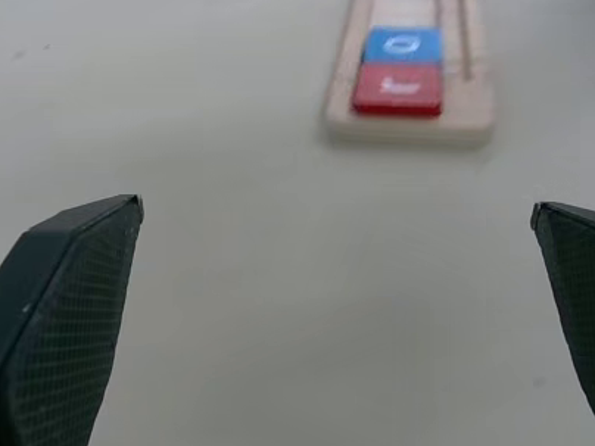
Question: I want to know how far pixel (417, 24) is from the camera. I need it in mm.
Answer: 276 mm from the camera.

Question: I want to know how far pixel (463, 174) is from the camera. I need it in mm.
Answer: 212 mm from the camera.

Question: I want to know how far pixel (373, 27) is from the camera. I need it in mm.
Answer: 262 mm from the camera.

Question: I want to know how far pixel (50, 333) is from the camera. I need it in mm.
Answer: 66 mm from the camera.

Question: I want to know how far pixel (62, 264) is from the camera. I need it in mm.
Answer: 70 mm from the camera.

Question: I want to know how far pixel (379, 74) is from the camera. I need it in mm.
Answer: 230 mm from the camera.

